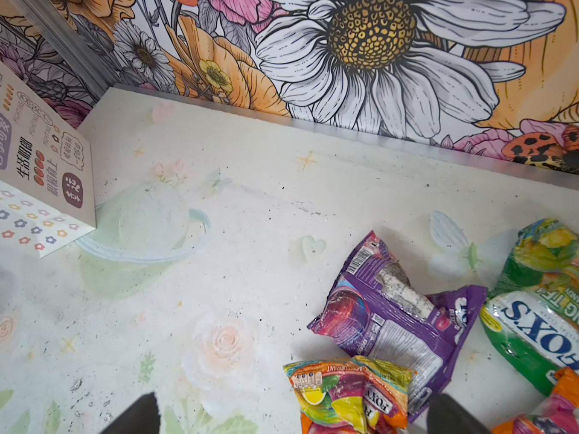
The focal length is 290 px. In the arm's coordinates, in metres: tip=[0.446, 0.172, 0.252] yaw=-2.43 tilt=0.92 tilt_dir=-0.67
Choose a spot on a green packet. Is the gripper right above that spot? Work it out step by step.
Green packet: at (555, 312)
Spot straight below the gripper: (339, 396)
Gap right in the picture ~ 0.188 m
Gap up in the picture ~ 0.061 m
Picture right, in the arm's axes = (cos(yaw), sin(yaw)) = (cos(-2.43), sin(-2.43)) = (-0.757, -0.653)
Picture up, in the arm's axes = (-sin(yaw), cos(yaw)) = (0.653, -0.757)
Move = gap right * picture right + gap up * picture up = 0.188 * (-0.757, -0.653) + 0.061 * (0.653, -0.757) = (-0.102, -0.169) m
Goal = tip + move = (0.446, 0.172) + (-0.102, -0.169) = (0.344, 0.003) m
Distance to move = sqrt((-0.102)**2 + (-0.169)**2) = 0.197 m
Lined up (within 0.02 m)? 0.197 >= 0.02, so no
